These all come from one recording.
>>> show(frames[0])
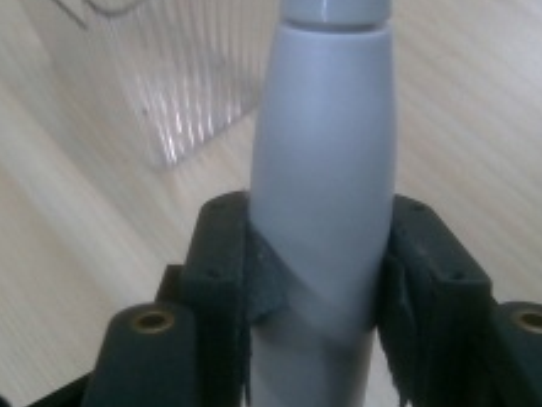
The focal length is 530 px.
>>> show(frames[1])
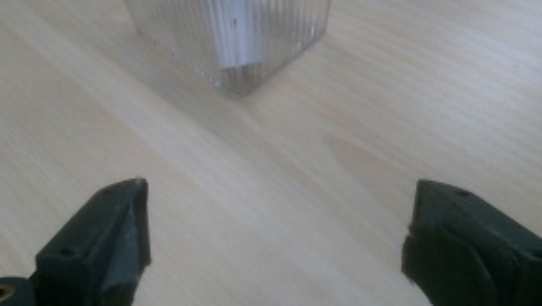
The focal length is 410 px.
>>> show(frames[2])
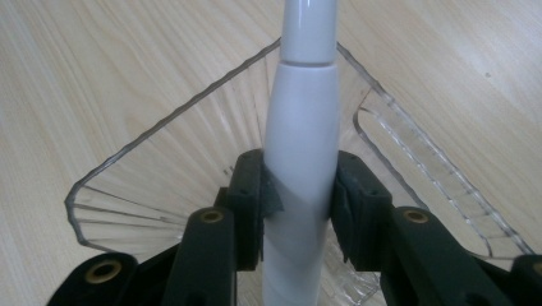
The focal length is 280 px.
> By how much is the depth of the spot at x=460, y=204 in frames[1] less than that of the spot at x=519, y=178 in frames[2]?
10.0 cm
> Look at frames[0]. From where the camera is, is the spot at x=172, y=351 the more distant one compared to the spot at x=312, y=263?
Nope
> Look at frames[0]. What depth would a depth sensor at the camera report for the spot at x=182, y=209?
24.9 cm
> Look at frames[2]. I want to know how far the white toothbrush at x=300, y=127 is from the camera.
8.0 cm
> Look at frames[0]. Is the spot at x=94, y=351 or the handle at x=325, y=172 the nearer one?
The handle at x=325, y=172
